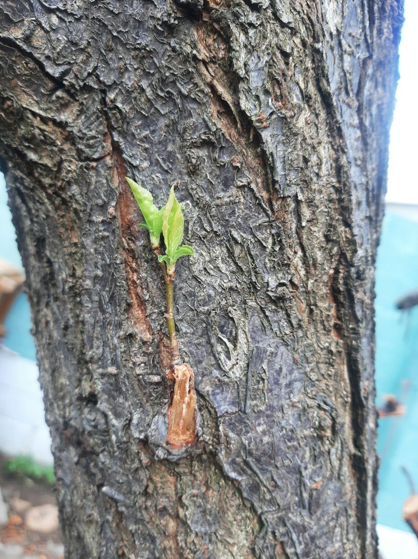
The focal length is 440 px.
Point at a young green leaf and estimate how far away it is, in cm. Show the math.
Pixel: (173, 232)
Edge pixels: (173, 186), (173, 271)
Apparent size = 271 - 186 = 85 px
Actual size ≈ 4.2 cm
Depth = focal length × actual size / apparent size = 440 × 4.2 / 85 = 21.7 cm
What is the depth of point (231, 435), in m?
0.233
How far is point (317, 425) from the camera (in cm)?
24.8
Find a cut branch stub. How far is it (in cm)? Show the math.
Pixel: (181, 407)
Edge pixels: (180, 447), (183, 362)
Apparent size = √((183 - 180)² + (447 - 362)²) = 85 px
Actual size ≈ 4.4 cm
Depth = focal length × actual size / apparent size = 440 × 4.4 / 85 = 22.8 cm
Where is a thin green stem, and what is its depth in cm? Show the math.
Pixel: (170, 310)
Edge pixels: (159, 247), (177, 364)
Apparent size = √((177 - 159)² + (364 - 247)²) = 118 px
Actual size ≈ 6.1 cm
Depth = focal length × actual size / apparent size = 440 × 6.1 / 118 = 22.7 cm
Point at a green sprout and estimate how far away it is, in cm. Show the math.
Pixel: (171, 242)
Edge pixels: (144, 188), (179, 362)
Apparent size = √((179 - 144)² + (362 - 188)²) = 177 px
Actual size ≈ 8.7 cm
Depth = focal length × actual size / apparent size = 440 × 8.7 / 177 = 21.6 cm
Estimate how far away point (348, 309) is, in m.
0.258
